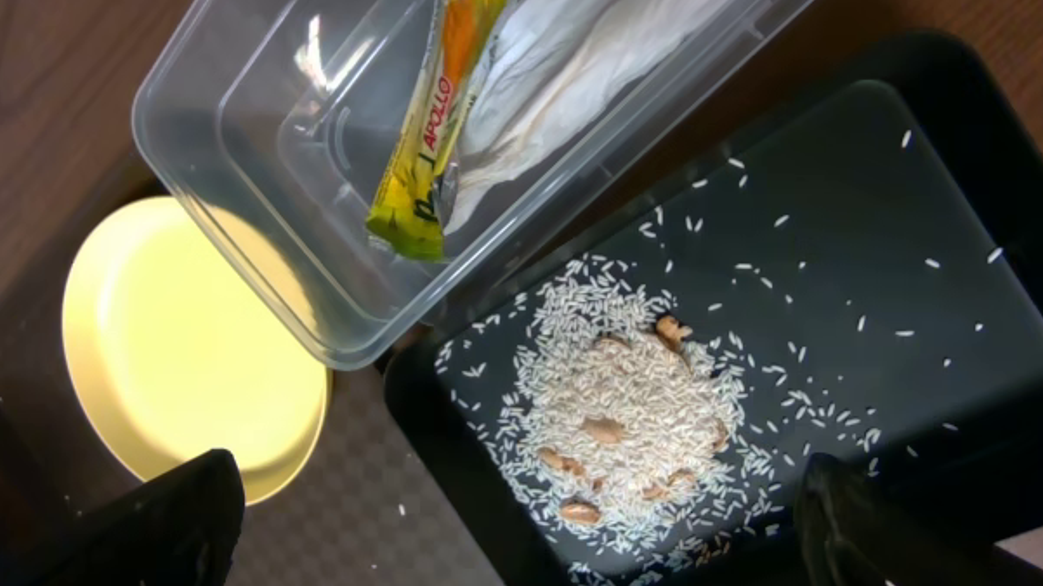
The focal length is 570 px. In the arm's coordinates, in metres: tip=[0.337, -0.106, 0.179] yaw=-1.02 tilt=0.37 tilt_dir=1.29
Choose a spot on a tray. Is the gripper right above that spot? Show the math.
Tray: pixel (892, 203)
Going straight down, the gripper lands at: (610, 309)
Error right in the picture ≈ 0.115 m
Error up in the picture ≈ 0.051 m
Picture right, in the arm's axes = (cos(yaw), sin(yaw)) = (cos(-1.02), sin(-1.02)) = (0.523, -0.852)
Picture up, in the arm's axes = (-sin(yaw), cos(yaw)) = (0.852, 0.523)
Move = error right × picture right + error up × picture up = 0.115 × (0.523, -0.852) + 0.051 × (0.852, 0.523) = (0.104, -0.071) m
Goal = tip + move = (0.337, -0.106) + (0.104, -0.071) = (0.441, -0.177) m
Length of the move = √(0.104² + (-0.071)²) = 0.126 m
Lined up (within 0.02 m)? 0.126 ≥ 0.02, so no
